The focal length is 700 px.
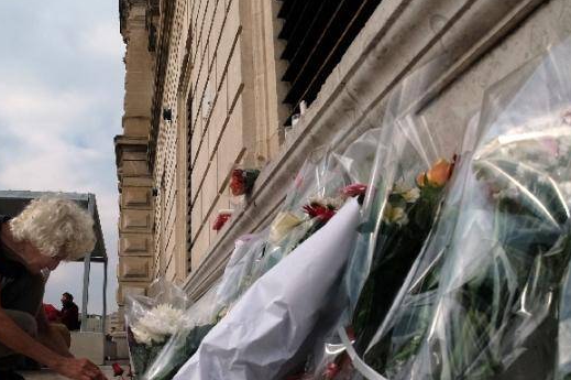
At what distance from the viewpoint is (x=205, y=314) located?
2.40 metres

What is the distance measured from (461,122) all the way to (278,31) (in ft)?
13.9

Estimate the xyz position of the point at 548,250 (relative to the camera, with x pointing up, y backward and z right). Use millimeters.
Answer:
(-108, -1227, 473)

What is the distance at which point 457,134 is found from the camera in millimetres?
2212

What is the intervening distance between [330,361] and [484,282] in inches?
21.4

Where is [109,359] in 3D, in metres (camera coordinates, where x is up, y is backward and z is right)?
(-2.86, -12.00, -2.95)

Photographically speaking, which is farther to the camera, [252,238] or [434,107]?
[252,238]

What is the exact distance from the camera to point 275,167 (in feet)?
15.1

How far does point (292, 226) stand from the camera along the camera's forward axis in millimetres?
2054

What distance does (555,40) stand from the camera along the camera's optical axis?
5.92 feet

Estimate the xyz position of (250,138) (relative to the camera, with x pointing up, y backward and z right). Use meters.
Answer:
(0.45, -6.33, -0.30)

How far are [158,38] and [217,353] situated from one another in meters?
19.8

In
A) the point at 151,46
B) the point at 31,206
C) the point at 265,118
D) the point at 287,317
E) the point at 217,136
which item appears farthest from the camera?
the point at 151,46

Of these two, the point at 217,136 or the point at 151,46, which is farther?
the point at 151,46

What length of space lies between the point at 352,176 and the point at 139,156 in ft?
90.1

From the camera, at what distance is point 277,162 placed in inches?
178

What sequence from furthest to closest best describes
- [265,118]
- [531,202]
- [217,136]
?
[217,136], [265,118], [531,202]

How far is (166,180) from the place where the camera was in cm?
2033

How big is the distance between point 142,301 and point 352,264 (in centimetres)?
167

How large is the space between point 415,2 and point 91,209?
9529 millimetres

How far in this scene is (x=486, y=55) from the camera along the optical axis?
6.96 ft

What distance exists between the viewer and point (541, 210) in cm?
121

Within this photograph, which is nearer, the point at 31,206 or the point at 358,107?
the point at 358,107
